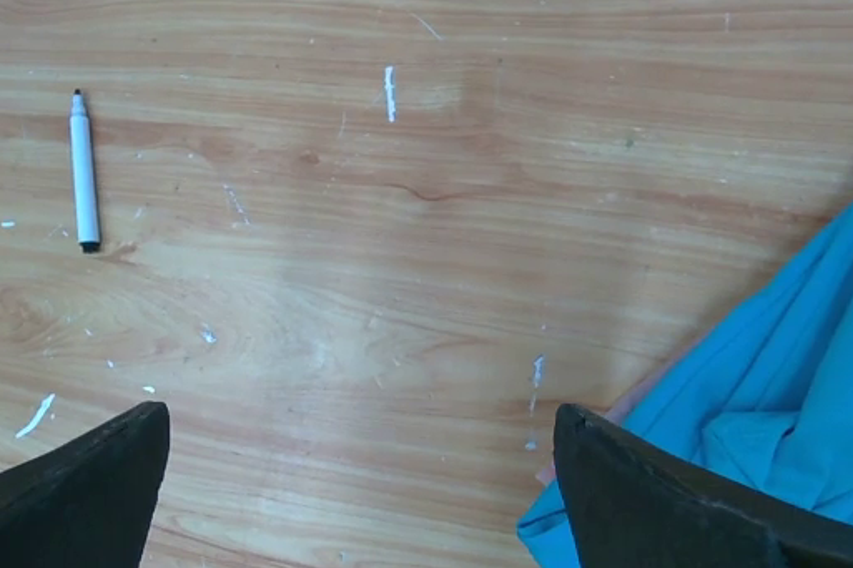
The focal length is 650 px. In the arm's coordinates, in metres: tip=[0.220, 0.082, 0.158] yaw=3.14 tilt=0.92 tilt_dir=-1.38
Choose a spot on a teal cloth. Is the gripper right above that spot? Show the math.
Teal cloth: pixel (793, 387)
Spot straight below the gripper: (430, 385)
Error right in the picture ≈ 0.135 m
Error up in the picture ≈ 0.002 m
Picture right, in the arm's axes = (cos(yaw), sin(yaw)) = (cos(3.14), sin(3.14)) = (-1.000, 0.002)
Picture up, in the arm's axes = (-sin(yaw), cos(yaw)) = (-0.002, -1.000)
Move = error right × picture right + error up × picture up = 0.135 × (-1.000, 0.002) + 0.002 × (-0.002, -1.000) = (-0.135, -0.002) m
Target = tip + move = (0.220, 0.082) + (-0.135, -0.002) = (0.085, 0.080) m
Distance to move = √((-0.135)² + (-0.002)²) = 0.135 m
Lined up (within 0.02 m)? 0.135 ≥ 0.02, so no
